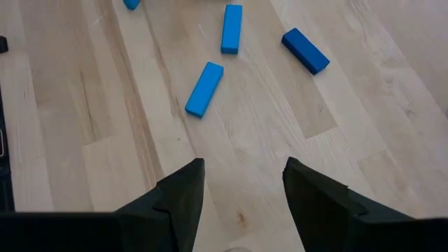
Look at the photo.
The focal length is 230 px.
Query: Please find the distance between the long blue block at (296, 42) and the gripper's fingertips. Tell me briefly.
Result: Something like 26.8 cm.
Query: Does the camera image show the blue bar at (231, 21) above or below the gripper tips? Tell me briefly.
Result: In the camera image, the blue bar at (231, 21) is above the gripper tips.
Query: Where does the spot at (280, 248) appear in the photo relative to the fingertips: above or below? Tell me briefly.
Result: The spot at (280, 248) appears below the fingertips in the photo.
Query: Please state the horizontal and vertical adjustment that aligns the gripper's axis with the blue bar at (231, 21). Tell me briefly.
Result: 0.2 cm left and 8.6 cm up.
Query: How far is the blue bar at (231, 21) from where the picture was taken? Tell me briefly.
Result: 33.0 cm from the camera.
